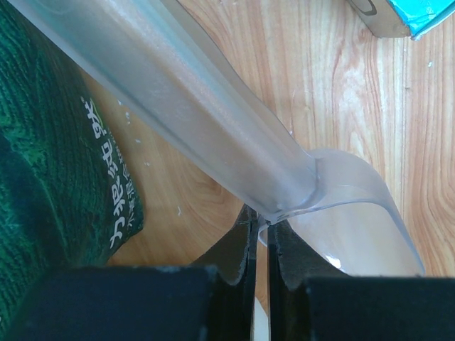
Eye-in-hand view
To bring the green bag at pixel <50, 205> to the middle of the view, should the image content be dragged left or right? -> Right
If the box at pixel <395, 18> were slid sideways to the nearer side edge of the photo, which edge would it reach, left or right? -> Right
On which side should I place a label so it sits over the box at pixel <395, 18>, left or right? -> Right
